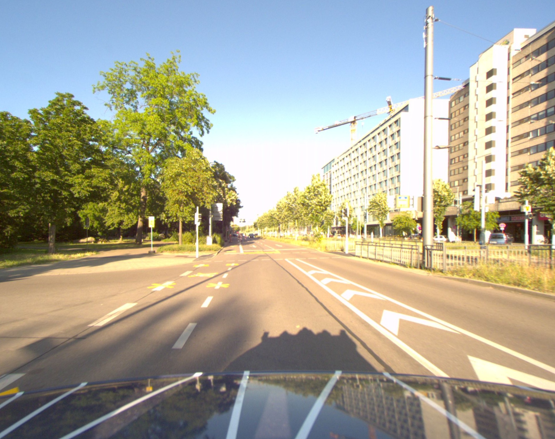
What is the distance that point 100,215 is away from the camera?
39340mm

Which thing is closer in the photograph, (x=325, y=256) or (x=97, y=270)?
(x=97, y=270)

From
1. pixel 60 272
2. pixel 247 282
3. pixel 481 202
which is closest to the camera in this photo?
pixel 247 282

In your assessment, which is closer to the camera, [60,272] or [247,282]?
[247,282]

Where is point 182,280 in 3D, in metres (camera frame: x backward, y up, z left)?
(-9.27, -2.20, 3.44)

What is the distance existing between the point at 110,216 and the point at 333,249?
35363 mm

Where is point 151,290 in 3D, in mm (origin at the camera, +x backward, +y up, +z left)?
(-7551, -2099, 3755)

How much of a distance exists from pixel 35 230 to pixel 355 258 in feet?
199

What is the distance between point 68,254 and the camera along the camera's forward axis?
19245mm

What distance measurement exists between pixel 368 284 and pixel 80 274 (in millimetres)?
11539

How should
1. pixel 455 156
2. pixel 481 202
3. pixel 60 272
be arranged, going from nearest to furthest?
pixel 60 272, pixel 481 202, pixel 455 156

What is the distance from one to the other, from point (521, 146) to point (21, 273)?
2872 inches

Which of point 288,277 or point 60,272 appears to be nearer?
point 288,277

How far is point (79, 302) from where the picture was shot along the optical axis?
6.05 metres

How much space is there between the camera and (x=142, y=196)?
31.5m

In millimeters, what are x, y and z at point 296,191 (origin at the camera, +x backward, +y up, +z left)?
(-37893, 3777, -2304)

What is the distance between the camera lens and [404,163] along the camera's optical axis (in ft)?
232

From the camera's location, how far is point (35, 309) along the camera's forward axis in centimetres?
545

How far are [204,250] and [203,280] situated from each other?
13.1 m

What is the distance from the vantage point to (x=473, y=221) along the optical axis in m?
41.7

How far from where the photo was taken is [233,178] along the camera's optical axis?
4921cm

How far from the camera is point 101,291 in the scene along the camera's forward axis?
7454 mm

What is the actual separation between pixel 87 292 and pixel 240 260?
1029cm
